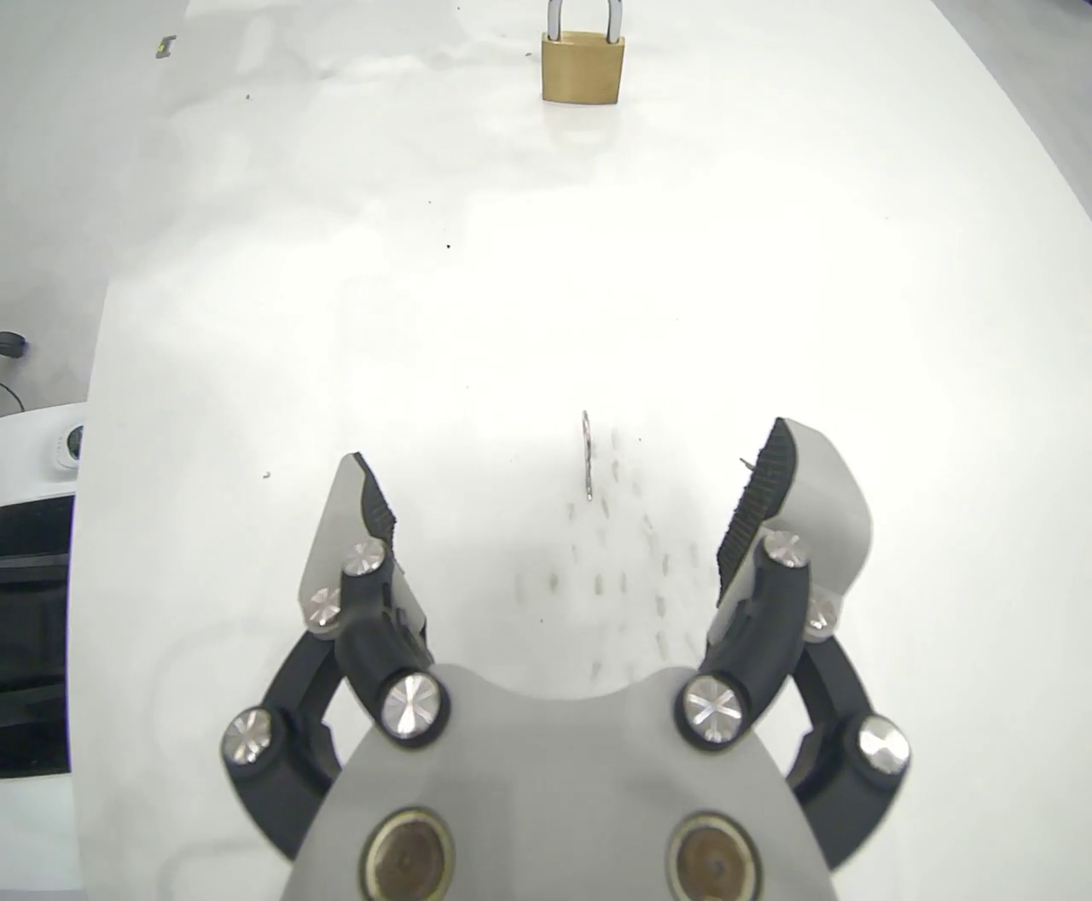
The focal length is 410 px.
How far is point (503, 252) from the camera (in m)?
0.20
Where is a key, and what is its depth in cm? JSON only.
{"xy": [588, 456], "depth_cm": 17.0}
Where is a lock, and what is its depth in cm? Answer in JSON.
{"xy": [583, 66], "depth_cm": 22.0}
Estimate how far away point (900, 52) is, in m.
0.27
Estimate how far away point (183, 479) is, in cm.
17.1
